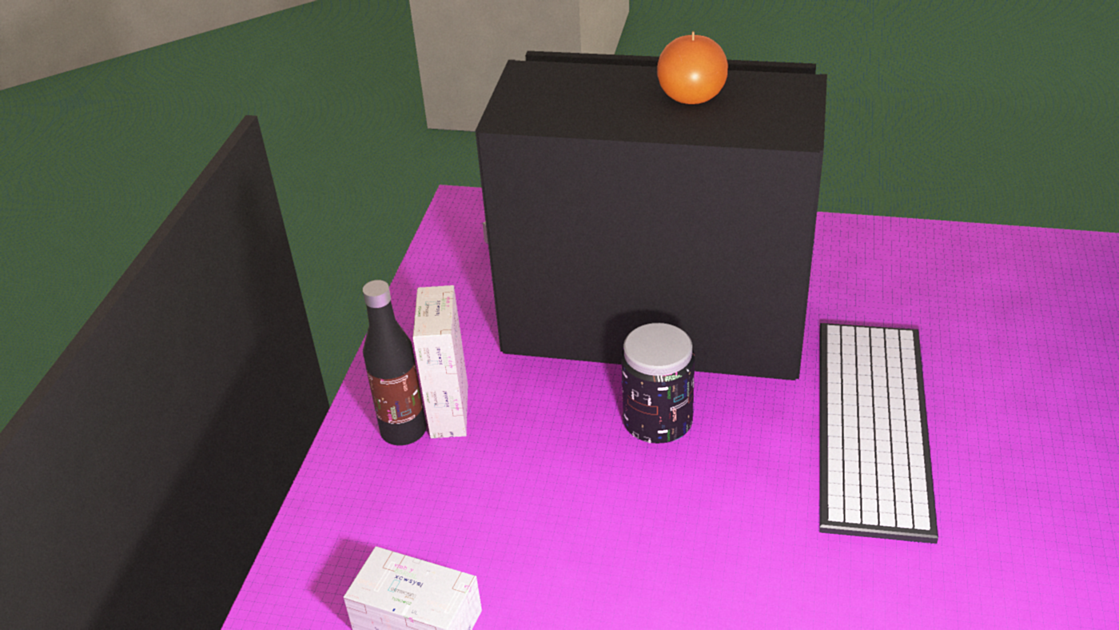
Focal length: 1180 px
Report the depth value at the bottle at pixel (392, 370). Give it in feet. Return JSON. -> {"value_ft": 4.6}
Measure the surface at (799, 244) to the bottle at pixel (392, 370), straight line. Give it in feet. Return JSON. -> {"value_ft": 1.7}
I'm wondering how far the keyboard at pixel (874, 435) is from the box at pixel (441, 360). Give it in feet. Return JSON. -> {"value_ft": 1.7}
